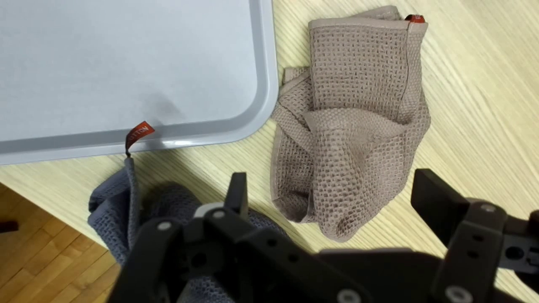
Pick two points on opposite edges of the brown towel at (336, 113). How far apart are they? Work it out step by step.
Actual size ≈ 14.3 cm
Opposite edges: (279, 93), (420, 143)
Size in pixels = sqrt((420 - 279)^2 + (143 - 93)^2) = 150 px
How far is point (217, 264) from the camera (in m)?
0.11
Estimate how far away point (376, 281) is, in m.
0.08
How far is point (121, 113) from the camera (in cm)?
30.2
